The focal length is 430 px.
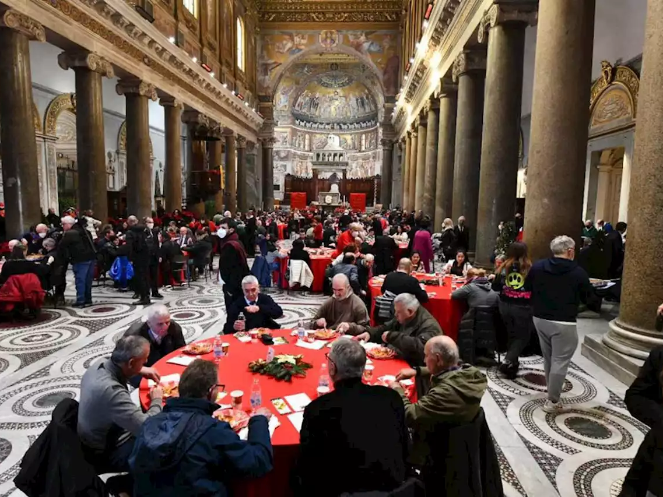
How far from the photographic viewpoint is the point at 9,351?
5330 millimetres

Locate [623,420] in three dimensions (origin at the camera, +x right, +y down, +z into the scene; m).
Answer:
(2.46, 1.46, 3.71)

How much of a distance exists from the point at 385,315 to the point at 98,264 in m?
7.14

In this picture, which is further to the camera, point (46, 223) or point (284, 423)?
point (46, 223)

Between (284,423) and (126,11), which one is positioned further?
(126,11)

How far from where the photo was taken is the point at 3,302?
6.30 metres

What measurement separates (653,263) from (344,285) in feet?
9.37

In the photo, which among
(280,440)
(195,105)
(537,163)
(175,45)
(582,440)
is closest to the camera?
(280,440)

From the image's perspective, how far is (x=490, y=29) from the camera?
7.63 metres

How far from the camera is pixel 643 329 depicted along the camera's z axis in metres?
4.19

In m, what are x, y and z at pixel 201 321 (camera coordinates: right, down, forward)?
(-2.03, 1.14, 6.74)

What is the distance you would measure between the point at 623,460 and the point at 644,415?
4.77ft

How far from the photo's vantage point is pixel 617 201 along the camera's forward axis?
40.4ft

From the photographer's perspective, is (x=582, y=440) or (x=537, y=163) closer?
(x=582, y=440)

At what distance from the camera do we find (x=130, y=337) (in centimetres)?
243

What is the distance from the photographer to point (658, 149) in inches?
155

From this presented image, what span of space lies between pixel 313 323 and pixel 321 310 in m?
0.20

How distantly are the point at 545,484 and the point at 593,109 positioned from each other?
11.5 metres

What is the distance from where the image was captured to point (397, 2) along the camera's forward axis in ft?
85.7

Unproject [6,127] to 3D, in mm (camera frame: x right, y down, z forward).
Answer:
(-6032, -2241, 7952)

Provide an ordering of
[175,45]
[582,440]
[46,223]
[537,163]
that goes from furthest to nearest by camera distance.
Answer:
[175,45] > [46,223] > [537,163] > [582,440]

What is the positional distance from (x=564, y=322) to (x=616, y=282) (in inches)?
157

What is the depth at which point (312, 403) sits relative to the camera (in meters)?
2.00
